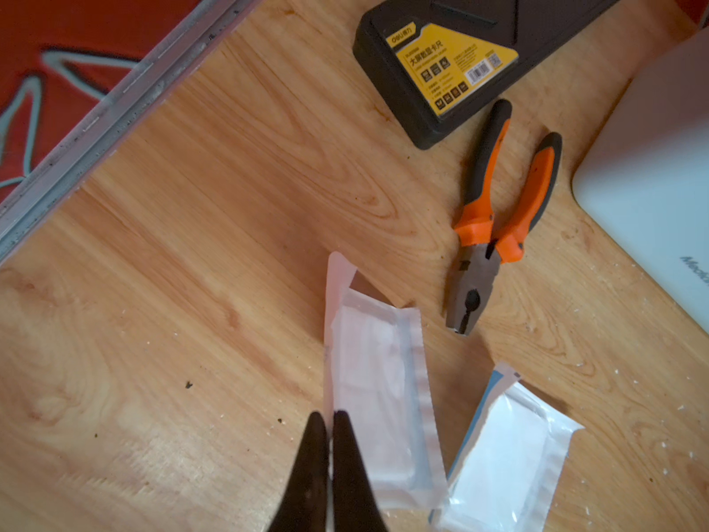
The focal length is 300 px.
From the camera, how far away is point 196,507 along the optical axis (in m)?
0.164

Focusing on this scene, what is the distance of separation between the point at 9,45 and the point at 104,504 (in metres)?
0.228

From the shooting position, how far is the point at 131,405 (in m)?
0.159

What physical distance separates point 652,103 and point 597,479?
25.3 cm

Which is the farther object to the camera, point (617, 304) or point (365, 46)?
point (617, 304)

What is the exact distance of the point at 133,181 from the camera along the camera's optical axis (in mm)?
168

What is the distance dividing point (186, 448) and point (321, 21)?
27.3 centimetres

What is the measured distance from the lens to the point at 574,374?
23.5 centimetres

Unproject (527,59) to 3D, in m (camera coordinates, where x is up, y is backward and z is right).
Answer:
(0.136, -0.216, 0.120)

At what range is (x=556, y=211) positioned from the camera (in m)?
0.243

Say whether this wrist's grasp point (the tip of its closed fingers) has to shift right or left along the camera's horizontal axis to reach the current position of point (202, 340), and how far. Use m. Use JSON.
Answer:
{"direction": "left", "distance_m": 0.083}

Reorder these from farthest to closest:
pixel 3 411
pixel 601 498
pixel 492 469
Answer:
1. pixel 601 498
2. pixel 492 469
3. pixel 3 411

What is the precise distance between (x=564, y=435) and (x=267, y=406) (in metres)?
0.203

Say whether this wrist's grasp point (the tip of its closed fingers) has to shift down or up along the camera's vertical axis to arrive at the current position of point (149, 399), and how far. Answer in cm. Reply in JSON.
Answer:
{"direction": "down", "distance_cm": 2.3}

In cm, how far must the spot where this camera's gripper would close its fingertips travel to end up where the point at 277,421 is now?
9.9

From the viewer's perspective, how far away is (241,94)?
18.9 centimetres

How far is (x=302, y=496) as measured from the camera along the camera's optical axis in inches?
2.50

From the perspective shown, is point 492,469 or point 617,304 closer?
point 492,469

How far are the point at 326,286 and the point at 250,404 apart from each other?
80 millimetres

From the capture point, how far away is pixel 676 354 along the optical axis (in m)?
0.261

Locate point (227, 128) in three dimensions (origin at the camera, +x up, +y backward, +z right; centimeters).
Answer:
(8.3, -18.5, -8.2)

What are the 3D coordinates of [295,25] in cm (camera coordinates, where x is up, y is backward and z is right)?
(15.8, -20.2, -4.2)

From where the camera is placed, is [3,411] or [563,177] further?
[563,177]

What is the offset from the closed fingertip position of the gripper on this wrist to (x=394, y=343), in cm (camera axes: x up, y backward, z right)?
(0.3, -9.4, 3.2)

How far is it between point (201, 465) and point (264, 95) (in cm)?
21.7

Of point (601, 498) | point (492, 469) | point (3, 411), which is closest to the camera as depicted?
point (3, 411)

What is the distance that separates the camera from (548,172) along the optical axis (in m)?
0.222
